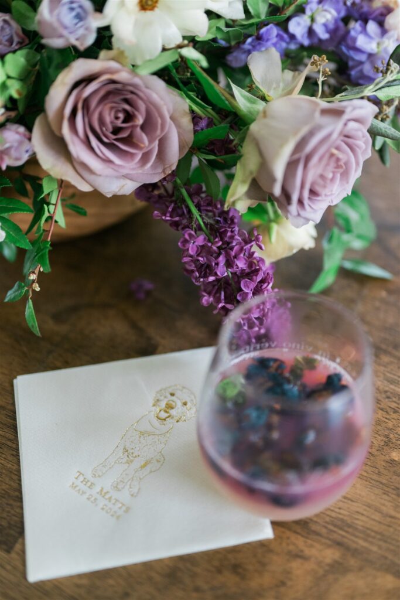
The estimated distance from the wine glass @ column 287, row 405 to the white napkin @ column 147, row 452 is 120 millimeters.
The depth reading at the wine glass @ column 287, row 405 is 447 millimeters.
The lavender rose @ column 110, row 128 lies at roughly 487 millimeters from the camera.
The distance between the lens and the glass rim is 505 millimeters.
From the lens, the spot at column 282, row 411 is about 443 millimeters away.
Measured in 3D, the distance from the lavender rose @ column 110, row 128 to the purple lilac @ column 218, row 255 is 102 millimeters.
